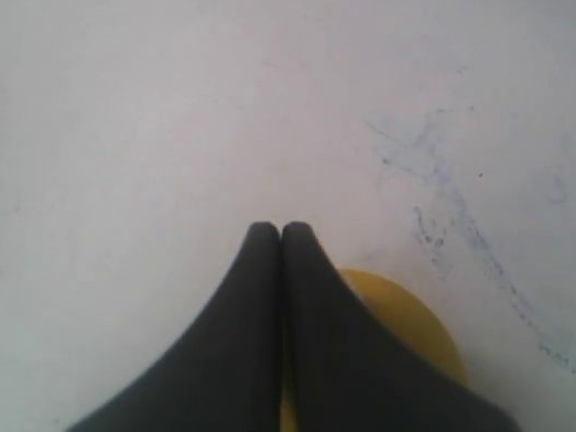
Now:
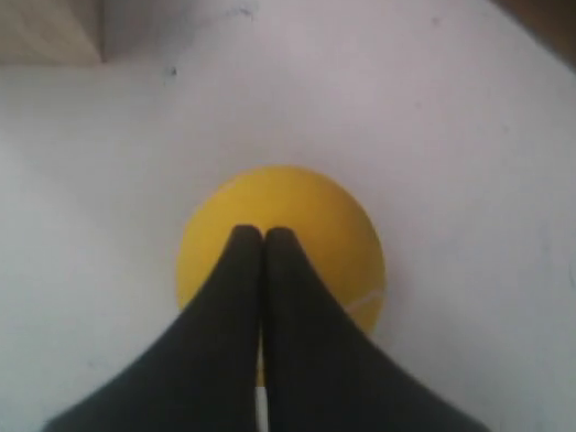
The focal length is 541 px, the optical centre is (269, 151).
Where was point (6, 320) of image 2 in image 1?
[338, 46]
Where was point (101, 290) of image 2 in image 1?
[421, 10]
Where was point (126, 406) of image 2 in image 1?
on the gripper
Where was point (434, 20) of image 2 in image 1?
out of view
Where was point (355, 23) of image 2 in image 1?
out of view
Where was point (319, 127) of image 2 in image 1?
out of view
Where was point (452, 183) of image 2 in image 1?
out of view
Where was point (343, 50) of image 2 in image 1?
out of view
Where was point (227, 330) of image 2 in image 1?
on the gripper
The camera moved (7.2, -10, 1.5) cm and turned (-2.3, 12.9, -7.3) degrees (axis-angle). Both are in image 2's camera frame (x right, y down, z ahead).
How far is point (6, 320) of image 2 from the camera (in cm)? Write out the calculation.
In image 1: (338, 46)
Lens distortion: small
Corrected for the turn = (338, 46) rotated by (2.3, -12.9, 7.3) degrees = (230, 26)
Disparity in y = 26 − 320 = -294 px
Pixels from centre = 26 − 151 = -125 px
Depth = (focal length × move down − pixels from centre × move ahead) / disparity = (541 × (-10) − (-125) × 1.5) / (-294) = (-5410 − (-187.5)) / (-294) = -5222.5 / (-294) = 17.8 cm
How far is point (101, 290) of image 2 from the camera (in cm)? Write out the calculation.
In image 1: (421, 10)
Lens distortion: small
Corrected for the turn = (421, 10) rotated by (2.3, -12.9, 7.3) degrees = (314, 5)
Disparity in y = 5 − 290 = -285 px
Pixels from centre = 5 − 151 = -146 px
Depth = (focal length × move down − pixels from centre × move ahead) / disparity = (541 × (-10) − (-146) × 1.5) / (-285) = (-5410 − (-219)) / (-285) = -5191 / (-285) = 18.2 cm
